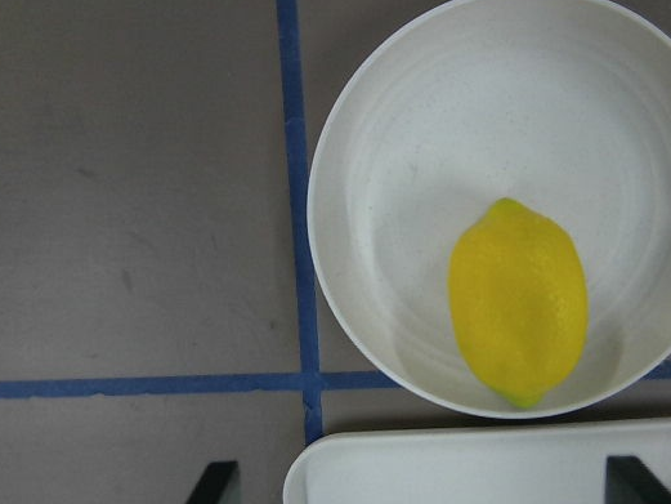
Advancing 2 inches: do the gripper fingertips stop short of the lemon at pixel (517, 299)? yes
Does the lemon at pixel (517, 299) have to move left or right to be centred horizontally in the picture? left
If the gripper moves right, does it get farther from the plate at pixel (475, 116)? no
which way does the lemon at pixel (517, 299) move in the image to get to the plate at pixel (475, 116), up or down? up
